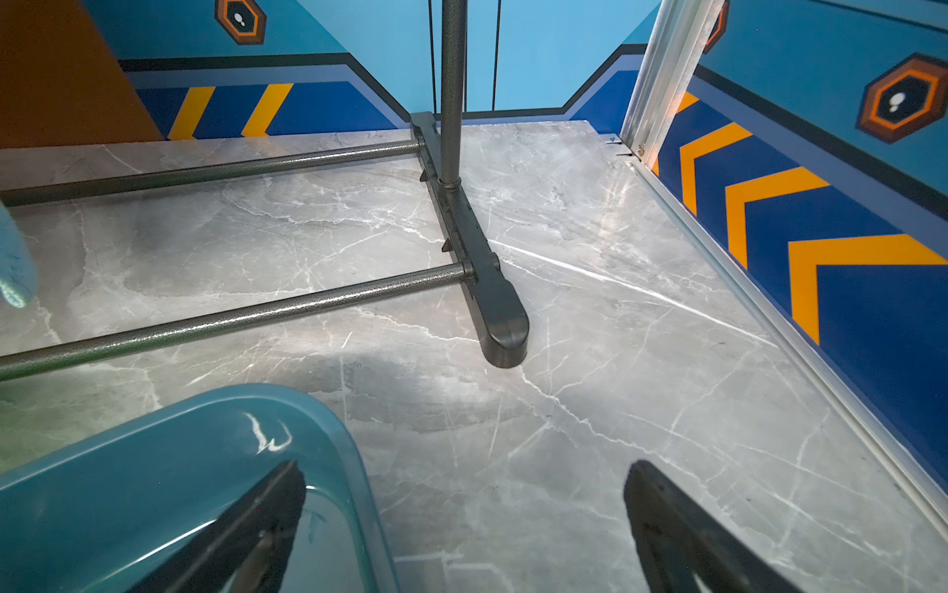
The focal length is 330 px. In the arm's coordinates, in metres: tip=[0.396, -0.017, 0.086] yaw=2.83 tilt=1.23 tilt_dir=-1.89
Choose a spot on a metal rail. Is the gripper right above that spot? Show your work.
Metal rail: at (106, 186)
Where the gripper would land: (465, 534)
Offset right in the picture ≈ -0.341 m
Offset up in the picture ≈ 0.252 m
Picture right, in the arm's axes = (cos(yaw), sin(yaw)) = (cos(2.83), sin(2.83)) = (-0.952, 0.307)
Picture up, in the arm's axes = (-sin(yaw), cos(yaw)) = (-0.307, -0.952)
Move = offset right * picture right + offset up * picture up = -0.341 * (-0.952, 0.307) + 0.252 * (-0.307, -0.952) = (0.247, -0.345) m
Goal = tip + move = (0.396, -0.017) + (0.247, -0.345) = (0.643, -0.362) m
Distance to move = sqrt(0.247^2 + (-0.345)^2) = 0.424 m
Lined up (within 0.02 m)? 0.424 >= 0.02, so no
